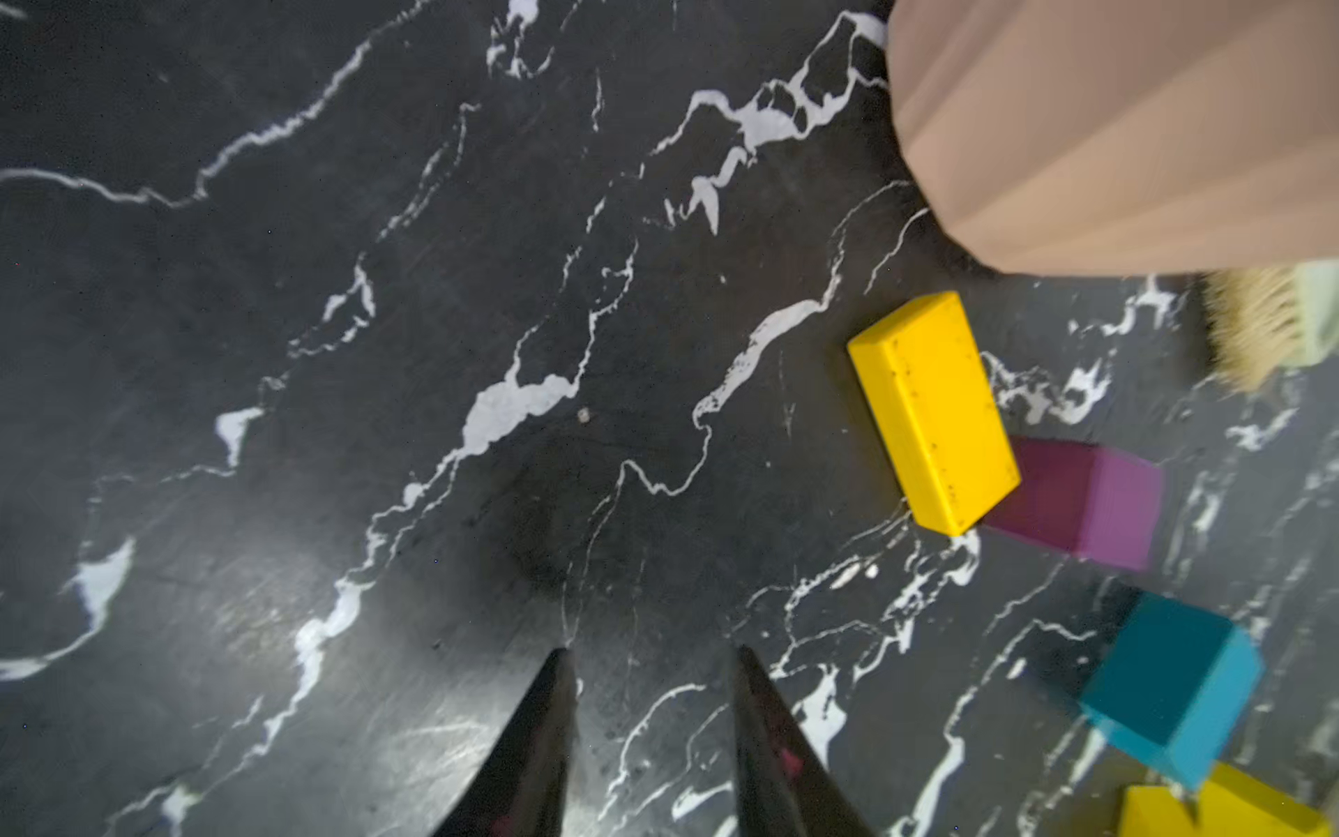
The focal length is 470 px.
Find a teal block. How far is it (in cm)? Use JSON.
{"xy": [1164, 699], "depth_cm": 15.8}
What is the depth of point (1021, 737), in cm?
16.4
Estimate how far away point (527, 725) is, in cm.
7.3
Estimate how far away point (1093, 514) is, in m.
0.128
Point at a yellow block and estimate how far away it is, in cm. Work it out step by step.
Location: (913, 356)
Edge pixels: (882, 437), (992, 395)
Apparent size = sqrt((992 - 882)^2 + (437 - 395)^2) = 118 px
True size: about 3.2 cm
Depth = focal length * true size / apparent size = 470 * 3.2 / 118 = 12.7 cm
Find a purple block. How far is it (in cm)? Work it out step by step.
Location: (1085, 503)
Edge pixels: (1062, 550), (1094, 445)
Apparent size = sqrt((1094 - 1062)^2 + (550 - 445)^2) = 110 px
True size: about 2.9 cm
Depth = focal length * true size / apparent size = 470 * 2.9 / 110 = 12.4 cm
